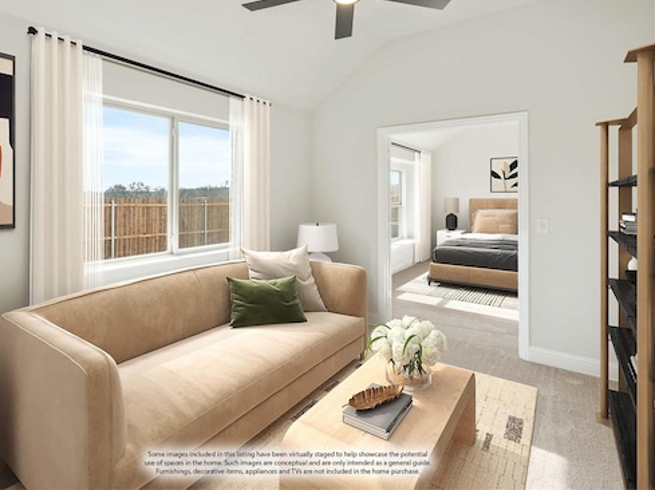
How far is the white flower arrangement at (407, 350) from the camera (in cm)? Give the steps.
Endpoints: (375, 326), (427, 370)
True span ~ 33.1 cm
Span in pixels = sqrt((427 - 375)**2 + (370 - 326)**2) = 68 px
Focal length ~ 380 px
Depth = focal length * true span / span in pixels = 380 * 33.1 / 68 = 185.0 cm
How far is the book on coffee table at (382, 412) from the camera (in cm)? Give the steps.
Endpoints: (393, 385), (361, 431)
True span ~ 23.2 cm
Span in pixels = sqrt((393 - 361)**2 + (431 - 385)**2) = 56 px
Depth = focal length * true span / span in pixels = 380 * 23.2 / 56 = 157.4 cm
